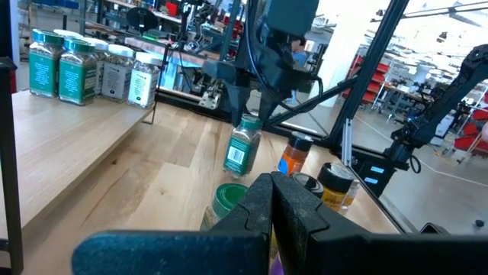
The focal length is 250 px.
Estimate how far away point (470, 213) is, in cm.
287.5
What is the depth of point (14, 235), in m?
0.192
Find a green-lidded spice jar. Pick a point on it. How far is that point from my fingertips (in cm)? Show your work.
Where the fingertips would meet: pixel (268, 182), depth ≈ 11.0 cm
Green-lidded spice jar: pixel (242, 145), depth ≈ 41.7 cm
Forward = object depth - fingertip depth = 41.7 - 11.0 = 30.7 cm
Right of the fingertips ≈ -1.5 cm
Down from the fingertips ≈ -0.9 cm
Straight-line distance = sqrt(forward^2 + right^2 + down^2) = sqrt(30.7^2 + (-1.5)^2 + (-0.9)^2) = 30.7 cm
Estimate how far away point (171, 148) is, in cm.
49.5
